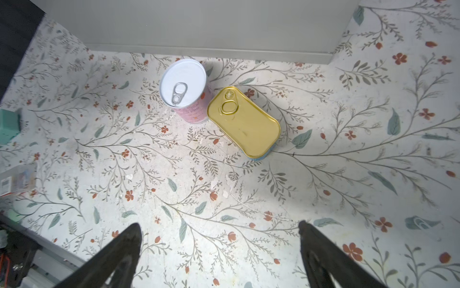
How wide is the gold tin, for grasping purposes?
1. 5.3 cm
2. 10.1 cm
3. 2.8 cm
1

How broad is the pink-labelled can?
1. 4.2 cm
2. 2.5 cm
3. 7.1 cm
3

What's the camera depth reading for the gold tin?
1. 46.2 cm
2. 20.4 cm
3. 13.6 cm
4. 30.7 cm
2

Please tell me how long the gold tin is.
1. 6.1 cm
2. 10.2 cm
2

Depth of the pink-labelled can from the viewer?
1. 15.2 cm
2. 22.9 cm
2

